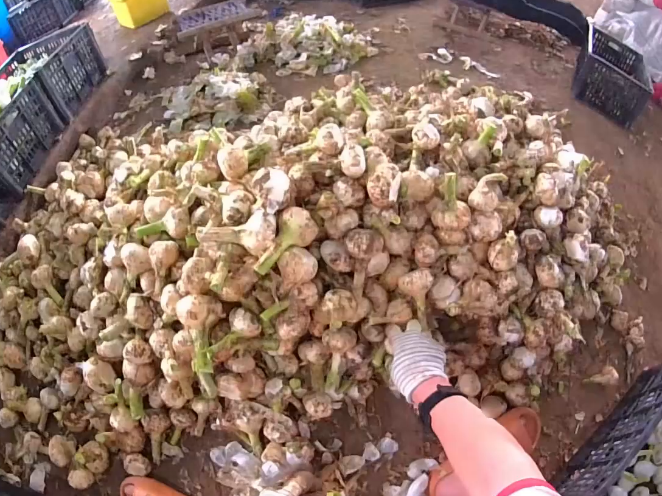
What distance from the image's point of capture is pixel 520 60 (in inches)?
53.15

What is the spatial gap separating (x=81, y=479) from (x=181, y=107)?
1.06m

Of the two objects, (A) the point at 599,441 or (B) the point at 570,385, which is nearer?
(A) the point at 599,441

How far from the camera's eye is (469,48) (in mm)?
1381

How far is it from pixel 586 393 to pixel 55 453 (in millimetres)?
1142

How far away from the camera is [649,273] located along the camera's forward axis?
83.1cm

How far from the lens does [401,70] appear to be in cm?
125.4

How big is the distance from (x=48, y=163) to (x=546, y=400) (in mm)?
1445

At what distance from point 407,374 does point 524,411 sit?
302 millimetres

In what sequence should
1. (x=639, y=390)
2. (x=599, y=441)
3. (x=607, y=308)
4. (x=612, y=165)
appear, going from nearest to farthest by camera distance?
1. (x=599, y=441)
2. (x=639, y=390)
3. (x=607, y=308)
4. (x=612, y=165)

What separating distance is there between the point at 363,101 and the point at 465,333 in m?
0.51

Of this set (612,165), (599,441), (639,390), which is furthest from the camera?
(612,165)

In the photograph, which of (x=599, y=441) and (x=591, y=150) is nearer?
(x=599, y=441)

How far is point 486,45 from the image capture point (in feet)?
4.60

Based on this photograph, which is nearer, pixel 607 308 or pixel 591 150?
pixel 607 308

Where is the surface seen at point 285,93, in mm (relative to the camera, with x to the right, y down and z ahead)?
(-149, -512, 1156)

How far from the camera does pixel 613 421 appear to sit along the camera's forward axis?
1.898ft

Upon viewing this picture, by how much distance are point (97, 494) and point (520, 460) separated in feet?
2.57

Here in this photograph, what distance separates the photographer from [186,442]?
60.7cm

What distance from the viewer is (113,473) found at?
22.17 inches

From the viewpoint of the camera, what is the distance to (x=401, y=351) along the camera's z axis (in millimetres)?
532

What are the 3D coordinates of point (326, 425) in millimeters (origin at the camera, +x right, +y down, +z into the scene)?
(-9, 320, 623)

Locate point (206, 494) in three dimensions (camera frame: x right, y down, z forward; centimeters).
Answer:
(-23.5, 44.8, 55.2)
